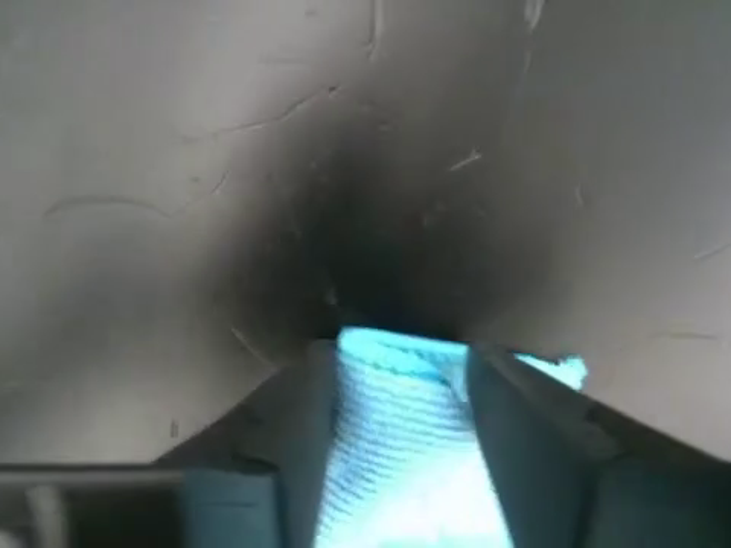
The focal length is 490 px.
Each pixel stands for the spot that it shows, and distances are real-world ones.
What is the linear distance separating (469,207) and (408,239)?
0.02 meters

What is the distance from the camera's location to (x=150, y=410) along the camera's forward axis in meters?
0.12

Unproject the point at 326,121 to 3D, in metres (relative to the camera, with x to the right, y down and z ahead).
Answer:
(-0.009, -0.034, 0.109)

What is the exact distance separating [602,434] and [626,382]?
0.08m

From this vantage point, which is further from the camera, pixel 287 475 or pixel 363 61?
pixel 363 61

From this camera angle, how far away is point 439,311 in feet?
0.39

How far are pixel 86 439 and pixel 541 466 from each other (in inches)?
4.12

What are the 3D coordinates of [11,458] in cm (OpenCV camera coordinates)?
(-8.5, 4.4, 11.5)

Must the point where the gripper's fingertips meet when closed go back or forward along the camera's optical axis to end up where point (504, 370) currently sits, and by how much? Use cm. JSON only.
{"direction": "back", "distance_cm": 2.2}

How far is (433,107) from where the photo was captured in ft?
0.37

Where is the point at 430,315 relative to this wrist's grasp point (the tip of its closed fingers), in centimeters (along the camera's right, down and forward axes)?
(0.7, -1.0, 0.9)

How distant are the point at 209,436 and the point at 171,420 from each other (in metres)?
0.06

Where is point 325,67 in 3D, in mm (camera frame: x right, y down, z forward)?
(-9, -45, 107)

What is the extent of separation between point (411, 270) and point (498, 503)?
5.2cm

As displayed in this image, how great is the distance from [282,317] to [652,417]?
10.3 centimetres

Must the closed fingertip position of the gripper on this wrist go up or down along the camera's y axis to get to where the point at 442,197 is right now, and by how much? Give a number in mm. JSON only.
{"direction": "up", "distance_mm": 38}

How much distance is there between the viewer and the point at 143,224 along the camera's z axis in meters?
0.11

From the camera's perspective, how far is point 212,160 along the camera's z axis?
108mm

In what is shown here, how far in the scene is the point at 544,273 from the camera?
0.12 m

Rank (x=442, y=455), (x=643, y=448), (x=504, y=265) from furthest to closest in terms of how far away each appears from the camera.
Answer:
(x=504, y=265) > (x=442, y=455) > (x=643, y=448)

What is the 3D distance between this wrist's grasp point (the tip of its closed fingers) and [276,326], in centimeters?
3.1

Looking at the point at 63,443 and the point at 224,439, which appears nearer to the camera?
the point at 224,439

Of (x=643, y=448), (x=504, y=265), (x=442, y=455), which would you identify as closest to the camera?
(x=643, y=448)

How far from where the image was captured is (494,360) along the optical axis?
93 mm

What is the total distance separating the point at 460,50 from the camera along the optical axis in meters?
0.11

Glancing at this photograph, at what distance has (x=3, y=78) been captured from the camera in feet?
0.32

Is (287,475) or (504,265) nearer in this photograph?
(287,475)
